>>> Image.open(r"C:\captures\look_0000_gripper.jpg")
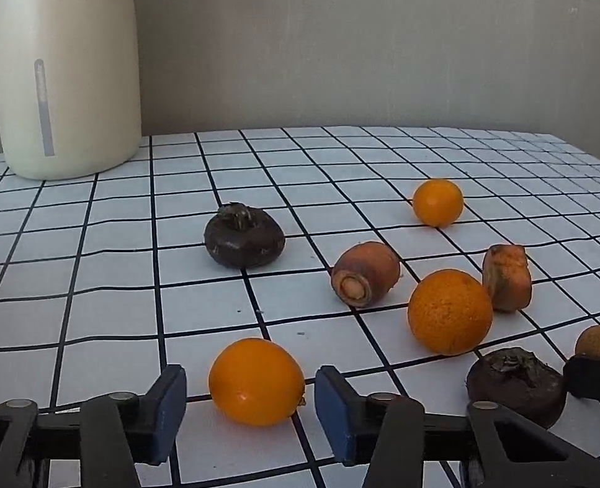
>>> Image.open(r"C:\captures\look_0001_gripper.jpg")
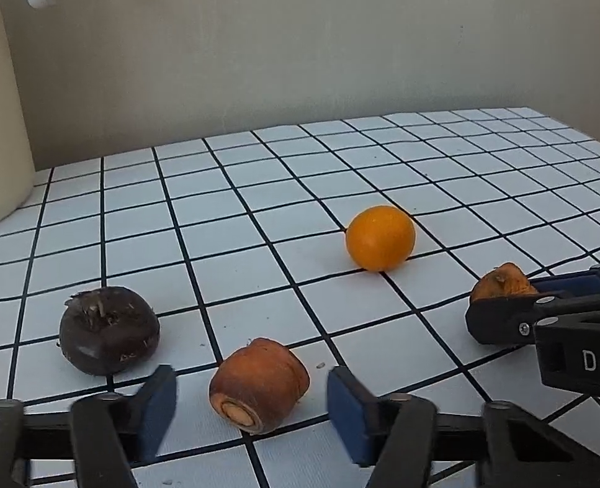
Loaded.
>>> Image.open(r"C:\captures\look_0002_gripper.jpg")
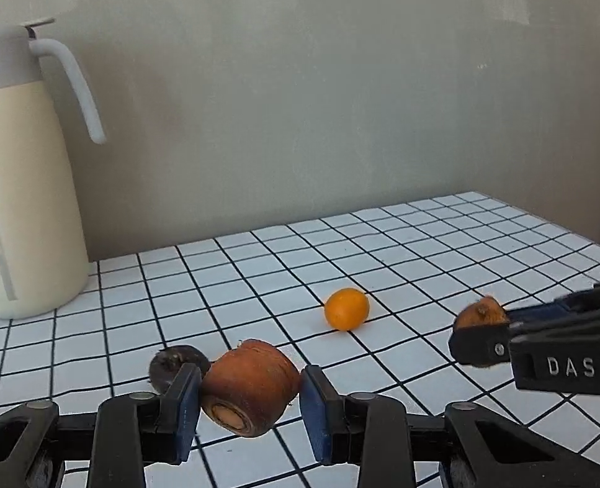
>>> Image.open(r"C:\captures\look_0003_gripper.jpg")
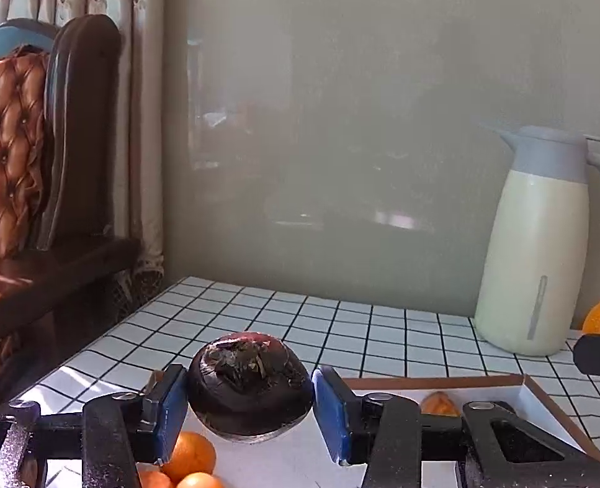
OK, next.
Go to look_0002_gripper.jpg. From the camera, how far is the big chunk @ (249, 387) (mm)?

about 131mm

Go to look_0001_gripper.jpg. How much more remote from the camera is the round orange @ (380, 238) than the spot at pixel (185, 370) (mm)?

about 44mm

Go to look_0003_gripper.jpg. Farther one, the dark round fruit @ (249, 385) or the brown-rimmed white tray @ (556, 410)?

the brown-rimmed white tray

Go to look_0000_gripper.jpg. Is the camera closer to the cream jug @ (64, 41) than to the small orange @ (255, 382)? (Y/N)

N

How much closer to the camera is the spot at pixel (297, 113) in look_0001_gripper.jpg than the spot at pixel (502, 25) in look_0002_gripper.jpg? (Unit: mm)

198mm

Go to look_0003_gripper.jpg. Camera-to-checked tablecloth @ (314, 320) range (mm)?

about 584mm

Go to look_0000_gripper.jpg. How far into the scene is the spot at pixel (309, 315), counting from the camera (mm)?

about 222mm

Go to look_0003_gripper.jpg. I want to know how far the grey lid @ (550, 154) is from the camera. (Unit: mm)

about 473mm

